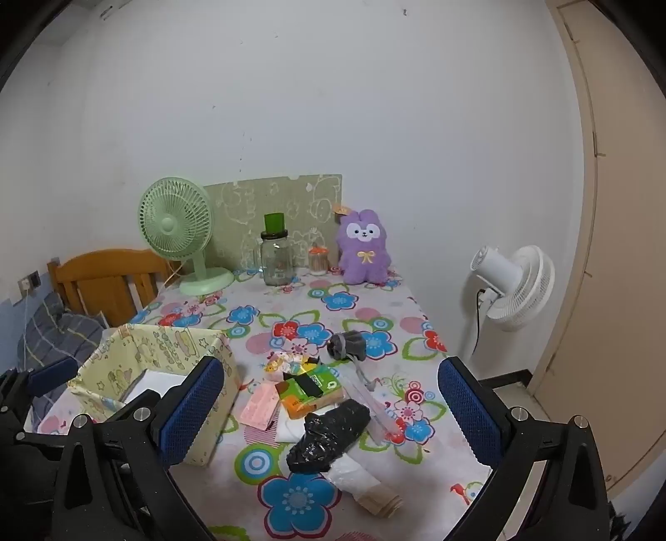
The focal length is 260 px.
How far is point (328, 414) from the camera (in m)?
0.244
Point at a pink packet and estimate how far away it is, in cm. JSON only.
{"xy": [260, 404], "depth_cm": 30.2}
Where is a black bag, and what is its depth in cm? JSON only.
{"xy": [329, 433], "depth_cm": 22.4}
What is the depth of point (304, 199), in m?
0.728
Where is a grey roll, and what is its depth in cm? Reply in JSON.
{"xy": [346, 346], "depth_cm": 38.5}
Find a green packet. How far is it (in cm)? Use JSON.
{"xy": [310, 391], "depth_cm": 28.3}
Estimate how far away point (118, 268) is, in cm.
74.7
